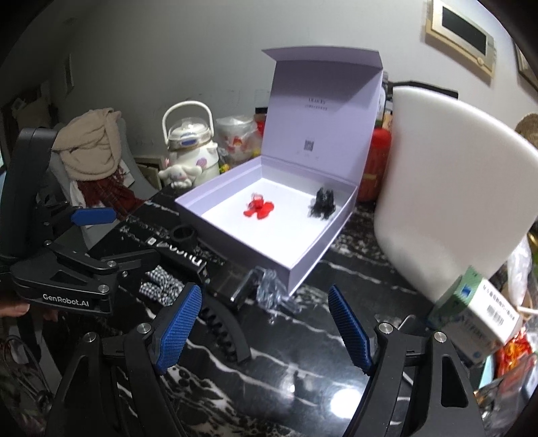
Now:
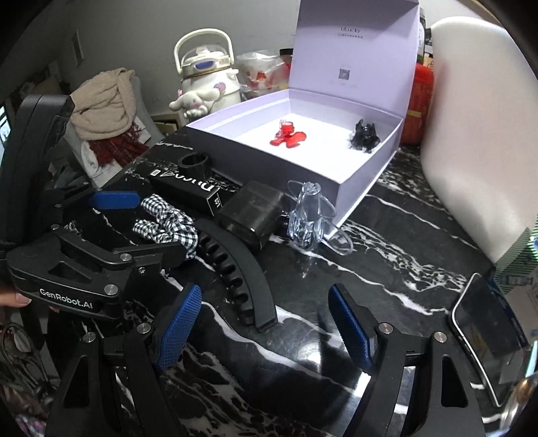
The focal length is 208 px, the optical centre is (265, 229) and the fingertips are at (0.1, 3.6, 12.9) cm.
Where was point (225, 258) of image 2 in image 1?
[214, 317]
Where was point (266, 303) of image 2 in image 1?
[244, 346]
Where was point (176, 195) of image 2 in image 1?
[171, 264]
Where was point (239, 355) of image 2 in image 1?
[228, 380]
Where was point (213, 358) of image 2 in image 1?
[211, 383]
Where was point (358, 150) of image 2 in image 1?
[317, 217]
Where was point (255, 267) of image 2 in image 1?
[234, 322]
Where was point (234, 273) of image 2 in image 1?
[221, 327]
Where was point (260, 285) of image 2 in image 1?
[239, 334]
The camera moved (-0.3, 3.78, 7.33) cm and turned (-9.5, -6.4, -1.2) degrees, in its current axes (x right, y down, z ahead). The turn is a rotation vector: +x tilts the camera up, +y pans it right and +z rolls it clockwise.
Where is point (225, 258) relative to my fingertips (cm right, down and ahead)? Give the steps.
Same point in image 1: (214, 317)
Lens distortion: too large to triangulate
Depth: about 15.6 cm
Right of the camera = (x - centre x) * depth / focal length = (225 - 265) * 15.6 / 208 = -3.0 cm
Down from the camera = (y - centre y) * depth / focal length = (258 - 229) * 15.6 / 208 = 2.2 cm
Offset = (right, down, depth) - fingertips = (-3.0, 2.2, 15.6) - (0.1, 3.6, 12.9) = (-3.1, -1.4, 2.7) cm
Would the fingertips close on that exact spot? no
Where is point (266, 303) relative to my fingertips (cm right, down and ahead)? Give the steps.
Same point in image 1: (244, 346)
Lens distortion: too large to triangulate
Depth: about 12.6 cm
Right of the camera: about 0.1 cm
Down from the camera: about 4.7 cm
Offset = (right, down, depth) - fingertips = (0.1, 4.7, 12.6) - (0.1, 3.6, 12.9) = (0.0, 1.1, -0.3) cm
Would the fingertips close on that exact spot? yes
